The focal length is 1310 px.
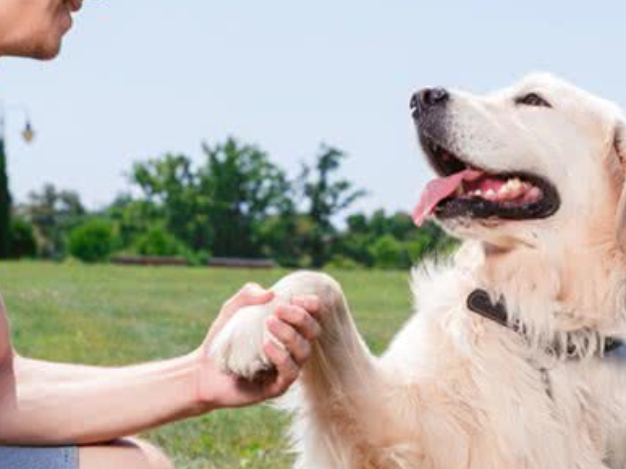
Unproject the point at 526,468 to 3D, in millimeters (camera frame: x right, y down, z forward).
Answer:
(532, 582, 3246)

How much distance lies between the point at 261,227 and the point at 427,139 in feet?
96.1

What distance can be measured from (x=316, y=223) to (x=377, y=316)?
16.7 meters

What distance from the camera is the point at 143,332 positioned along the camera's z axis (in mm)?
12265

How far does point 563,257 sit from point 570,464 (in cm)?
60

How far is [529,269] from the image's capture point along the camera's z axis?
3529mm

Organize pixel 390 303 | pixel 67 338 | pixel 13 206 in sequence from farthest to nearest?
pixel 13 206 → pixel 390 303 → pixel 67 338

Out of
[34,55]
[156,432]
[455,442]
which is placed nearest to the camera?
[34,55]

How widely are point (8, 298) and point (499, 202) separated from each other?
1468 cm

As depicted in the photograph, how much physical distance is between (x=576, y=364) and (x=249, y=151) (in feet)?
107

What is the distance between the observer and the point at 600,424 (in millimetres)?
3362

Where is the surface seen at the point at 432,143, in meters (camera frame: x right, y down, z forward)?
(0.33, -0.26, 3.65)

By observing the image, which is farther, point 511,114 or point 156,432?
point 156,432

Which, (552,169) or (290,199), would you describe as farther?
(290,199)

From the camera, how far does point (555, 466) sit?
10.6ft

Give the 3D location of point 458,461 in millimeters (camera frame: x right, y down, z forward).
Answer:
(362, 565, 3248)

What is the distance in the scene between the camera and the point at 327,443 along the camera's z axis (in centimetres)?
321

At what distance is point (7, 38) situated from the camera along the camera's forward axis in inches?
90.0

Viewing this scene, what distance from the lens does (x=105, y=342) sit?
11.2 m

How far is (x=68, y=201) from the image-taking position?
3938 centimetres

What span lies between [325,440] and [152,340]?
8278 mm

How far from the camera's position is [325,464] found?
10.6 ft
